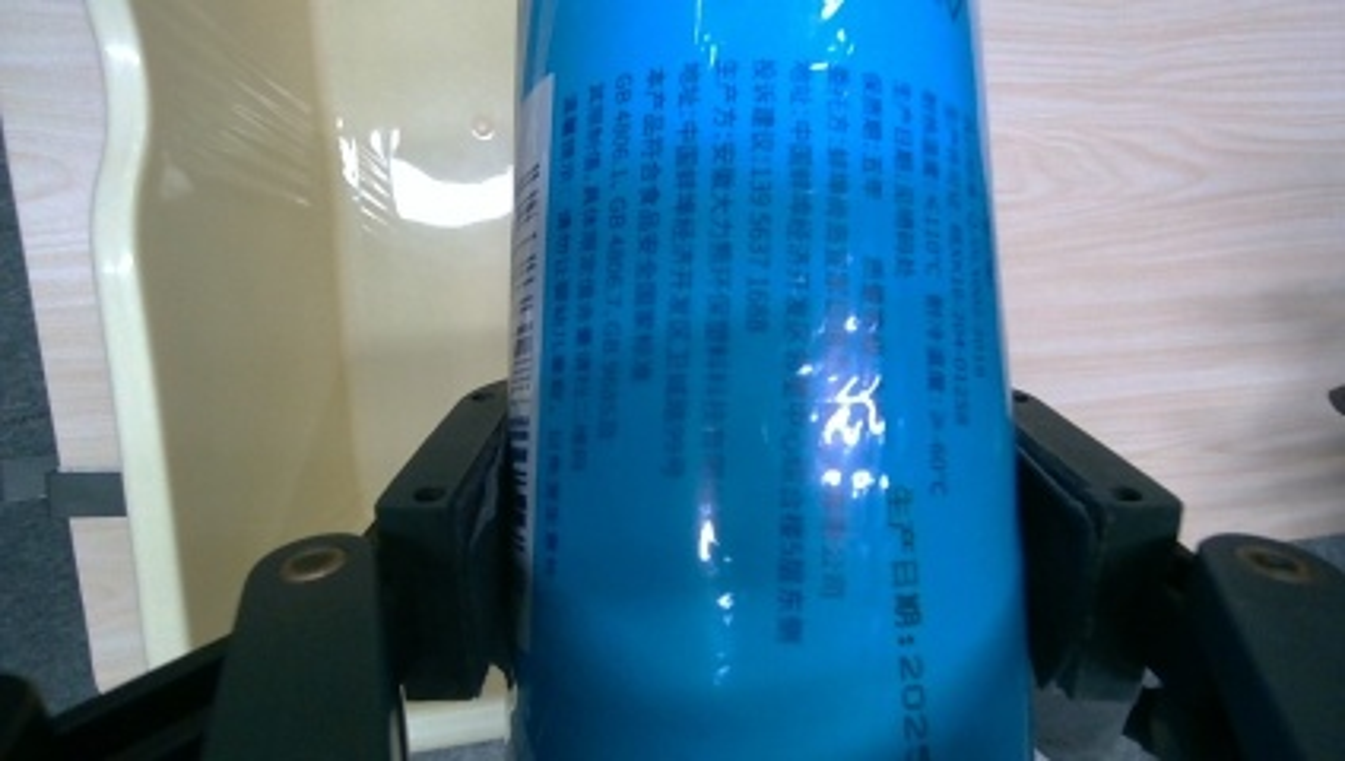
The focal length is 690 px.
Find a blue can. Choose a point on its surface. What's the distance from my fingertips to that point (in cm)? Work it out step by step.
Where the fingertips would meet: pixel (731, 426), depth ≈ 11.4 cm
Blue can: pixel (762, 318), depth ≈ 6.4 cm
Ahead = object depth - fingertip depth = 6.4 - 11.4 = -5.0 cm
Right of the fingertips ≈ -0.1 cm
Down from the fingertips ≈ -1.3 cm
Straight-line distance = sqrt(ahead^2 + right^2 + down^2) = sqrt((-5.0)^2 + (-0.1)^2 + (-1.3)^2) = 5.2 cm
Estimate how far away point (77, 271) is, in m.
0.29
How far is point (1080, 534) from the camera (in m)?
0.07
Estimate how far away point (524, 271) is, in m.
0.08
